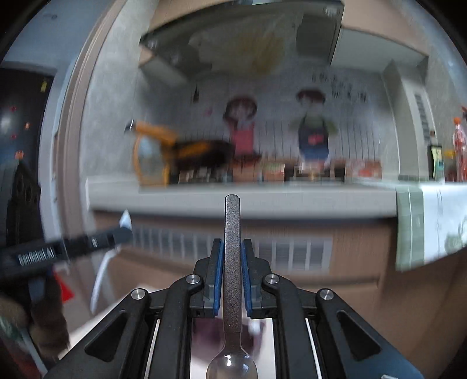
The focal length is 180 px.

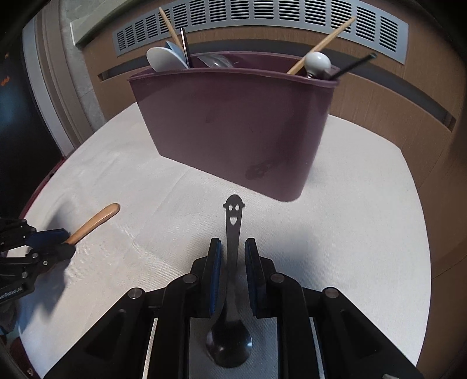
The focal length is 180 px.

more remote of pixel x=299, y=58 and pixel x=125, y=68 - Pixel x=125, y=68
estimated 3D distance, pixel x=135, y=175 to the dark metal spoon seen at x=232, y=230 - 0.13 meters
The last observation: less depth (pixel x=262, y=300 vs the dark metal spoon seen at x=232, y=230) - Pixel x=262, y=300
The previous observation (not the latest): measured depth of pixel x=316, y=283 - 0.35 meters
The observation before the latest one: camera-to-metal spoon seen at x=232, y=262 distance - 0.10 meters
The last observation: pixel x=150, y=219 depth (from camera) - 0.15 meters
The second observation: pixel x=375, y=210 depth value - 0.14 meters
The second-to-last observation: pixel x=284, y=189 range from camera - 0.33 meters
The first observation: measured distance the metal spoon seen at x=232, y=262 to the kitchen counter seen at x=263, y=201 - 0.25 meters
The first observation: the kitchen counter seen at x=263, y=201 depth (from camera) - 0.34 meters
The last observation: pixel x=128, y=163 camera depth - 0.20 meters
